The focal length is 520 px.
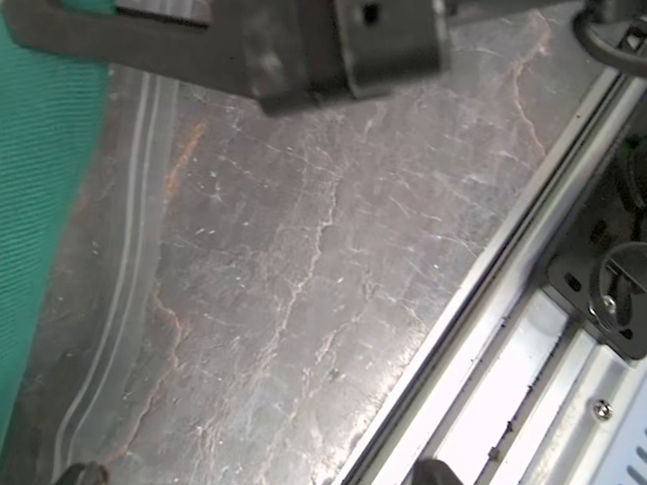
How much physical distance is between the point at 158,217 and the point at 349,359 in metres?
0.12

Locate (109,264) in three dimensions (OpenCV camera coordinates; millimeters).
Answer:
(-107, 10, 247)

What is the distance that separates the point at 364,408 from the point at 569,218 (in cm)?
16.4

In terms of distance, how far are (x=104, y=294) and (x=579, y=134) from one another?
0.30 m

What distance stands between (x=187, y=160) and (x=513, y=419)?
0.700 feet

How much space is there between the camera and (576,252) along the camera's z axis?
0.32m

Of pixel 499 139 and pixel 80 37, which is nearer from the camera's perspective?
pixel 80 37

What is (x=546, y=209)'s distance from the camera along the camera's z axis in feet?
1.08

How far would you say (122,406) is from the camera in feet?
0.78

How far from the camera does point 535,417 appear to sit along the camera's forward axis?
0.986 ft

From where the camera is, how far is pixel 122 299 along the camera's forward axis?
0.25 m

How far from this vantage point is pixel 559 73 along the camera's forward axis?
35.8 cm

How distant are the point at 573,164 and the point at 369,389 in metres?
0.18

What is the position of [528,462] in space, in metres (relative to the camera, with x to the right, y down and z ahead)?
(0.102, 0.104, 0.294)

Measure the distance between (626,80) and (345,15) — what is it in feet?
1.16

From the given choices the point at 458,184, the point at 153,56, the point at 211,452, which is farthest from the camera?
the point at 458,184

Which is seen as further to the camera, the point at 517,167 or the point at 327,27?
the point at 517,167

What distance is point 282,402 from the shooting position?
0.855 feet

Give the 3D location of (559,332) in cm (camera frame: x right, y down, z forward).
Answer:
(12.7, 4.5, 31.5)

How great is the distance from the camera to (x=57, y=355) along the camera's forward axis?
23.2cm

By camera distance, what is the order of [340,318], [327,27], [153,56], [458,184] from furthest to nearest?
[458,184], [340,318], [153,56], [327,27]

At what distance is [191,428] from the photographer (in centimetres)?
24.5
